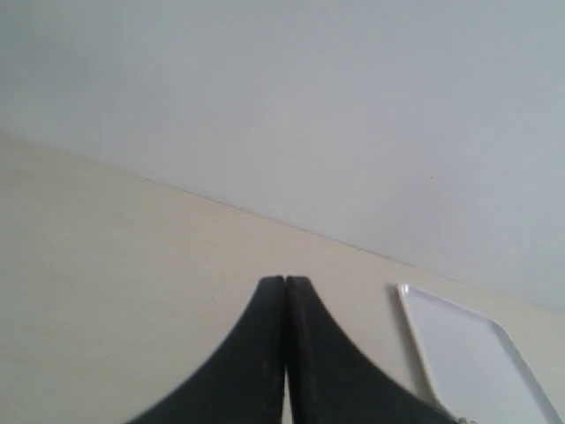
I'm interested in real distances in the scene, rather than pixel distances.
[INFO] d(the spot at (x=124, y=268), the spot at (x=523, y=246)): 0.69 m
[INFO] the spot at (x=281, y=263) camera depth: 0.61 m
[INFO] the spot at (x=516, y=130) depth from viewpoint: 0.69 m
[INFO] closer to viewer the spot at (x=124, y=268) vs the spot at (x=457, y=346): The spot at (x=124, y=268)
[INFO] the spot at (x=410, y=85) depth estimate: 0.65 m
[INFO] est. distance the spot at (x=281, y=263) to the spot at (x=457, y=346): 0.27 m
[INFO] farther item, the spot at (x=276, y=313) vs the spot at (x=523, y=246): The spot at (x=523, y=246)
